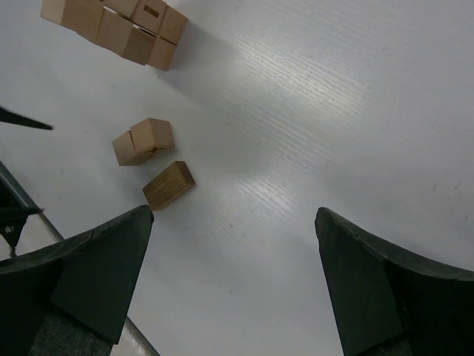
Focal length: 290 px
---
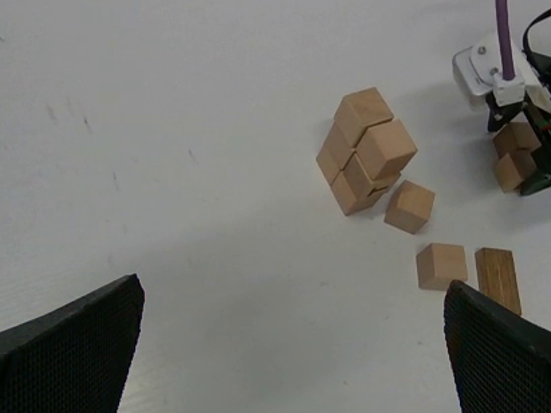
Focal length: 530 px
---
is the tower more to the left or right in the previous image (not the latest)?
left
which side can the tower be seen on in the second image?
right
